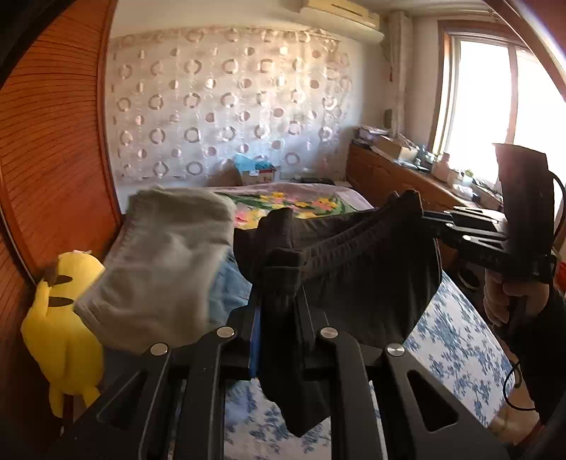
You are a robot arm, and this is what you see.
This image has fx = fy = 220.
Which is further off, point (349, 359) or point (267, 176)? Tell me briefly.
It's point (267, 176).

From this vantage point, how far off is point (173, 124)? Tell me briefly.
Maybe 5.0 feet.

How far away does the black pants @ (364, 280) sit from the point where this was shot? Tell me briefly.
I'd estimate 0.5 feet.

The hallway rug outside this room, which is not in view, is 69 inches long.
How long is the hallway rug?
The hallway rug is 69 inches long.

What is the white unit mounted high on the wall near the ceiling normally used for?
It is an air conditioner, used to cool the room.

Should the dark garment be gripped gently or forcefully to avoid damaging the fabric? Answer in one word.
Gently

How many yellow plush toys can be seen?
Just one

